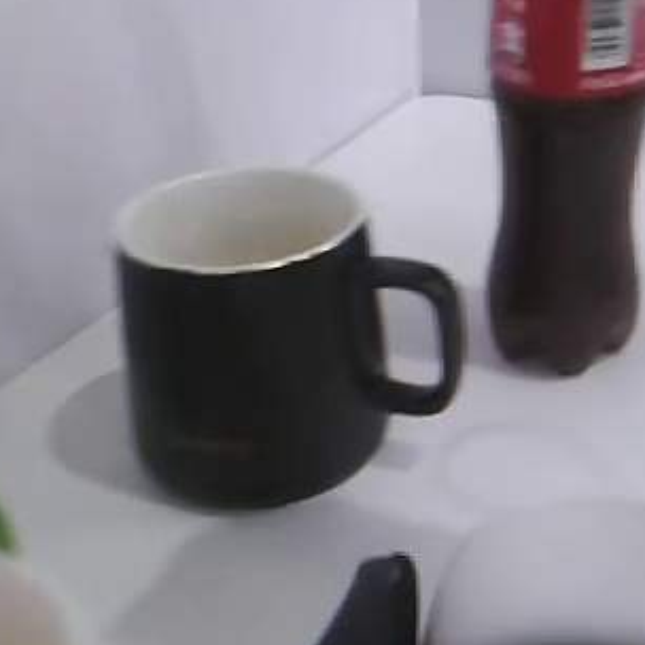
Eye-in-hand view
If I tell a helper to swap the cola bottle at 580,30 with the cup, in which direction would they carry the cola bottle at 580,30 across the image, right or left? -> left
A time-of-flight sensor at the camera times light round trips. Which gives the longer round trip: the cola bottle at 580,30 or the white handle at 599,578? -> the cola bottle
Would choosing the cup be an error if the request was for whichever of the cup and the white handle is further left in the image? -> no
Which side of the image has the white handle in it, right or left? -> right
